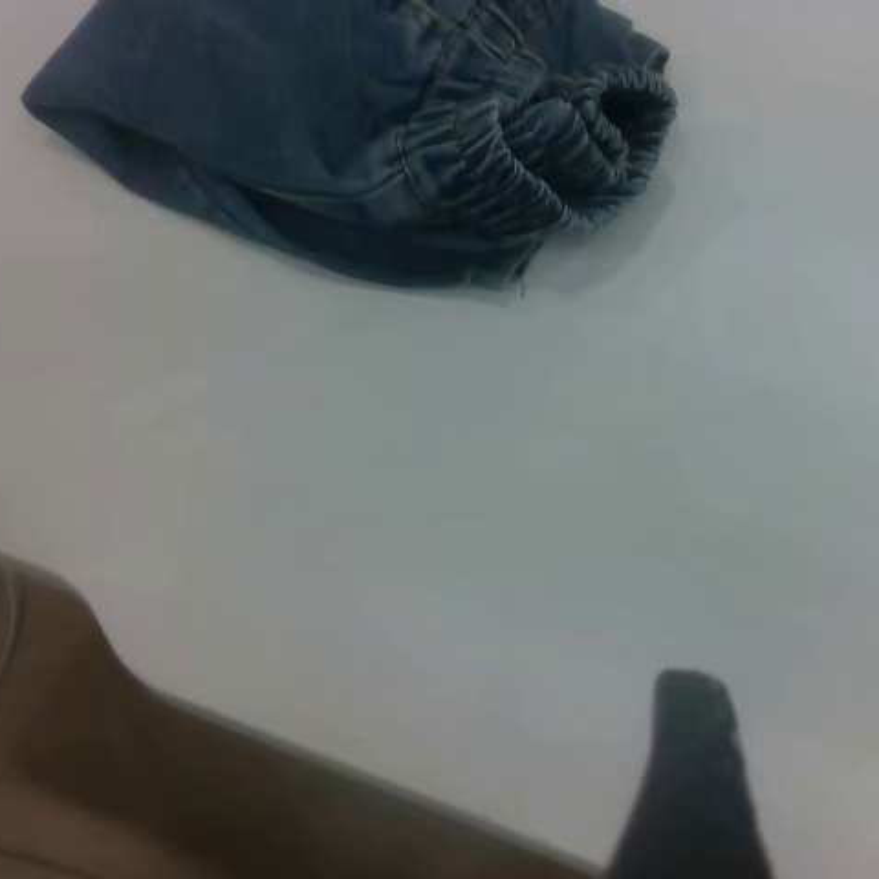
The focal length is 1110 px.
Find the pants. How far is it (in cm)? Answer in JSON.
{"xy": [284, 130], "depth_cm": 47.6}
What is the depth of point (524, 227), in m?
0.470
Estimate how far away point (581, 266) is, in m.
0.511
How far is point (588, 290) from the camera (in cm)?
50.4
